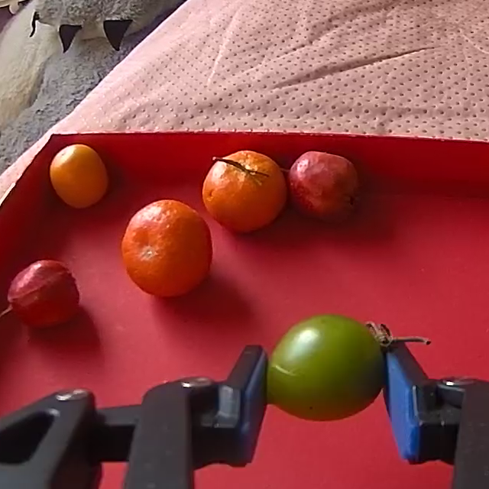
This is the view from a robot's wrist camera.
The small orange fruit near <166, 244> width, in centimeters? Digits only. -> 3.9
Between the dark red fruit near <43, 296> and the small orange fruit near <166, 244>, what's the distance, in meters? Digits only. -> 0.059
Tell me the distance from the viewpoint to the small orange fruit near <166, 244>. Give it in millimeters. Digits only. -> 224
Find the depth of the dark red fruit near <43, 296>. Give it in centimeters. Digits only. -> 21.7
